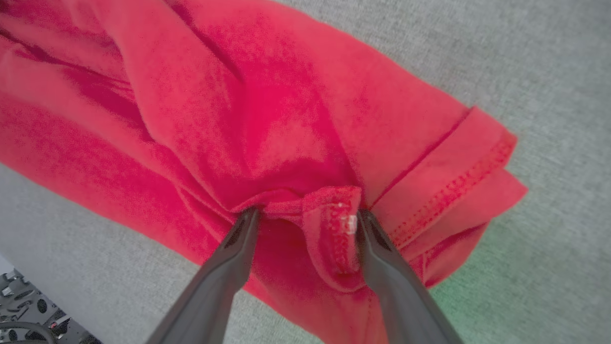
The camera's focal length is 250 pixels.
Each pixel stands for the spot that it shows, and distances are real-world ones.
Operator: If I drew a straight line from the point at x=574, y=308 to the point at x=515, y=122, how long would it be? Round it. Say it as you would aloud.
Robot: three inches
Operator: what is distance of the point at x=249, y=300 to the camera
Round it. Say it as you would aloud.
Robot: five inches
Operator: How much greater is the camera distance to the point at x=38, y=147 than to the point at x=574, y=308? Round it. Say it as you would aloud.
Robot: one inch
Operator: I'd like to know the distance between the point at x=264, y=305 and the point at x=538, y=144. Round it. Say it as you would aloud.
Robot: five inches
